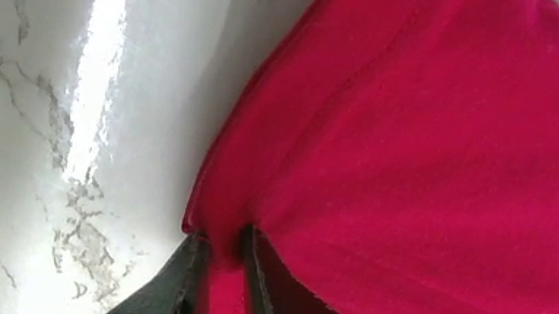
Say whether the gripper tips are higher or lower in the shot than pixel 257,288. higher
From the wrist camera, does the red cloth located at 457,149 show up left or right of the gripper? right
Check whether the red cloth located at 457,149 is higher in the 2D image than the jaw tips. yes
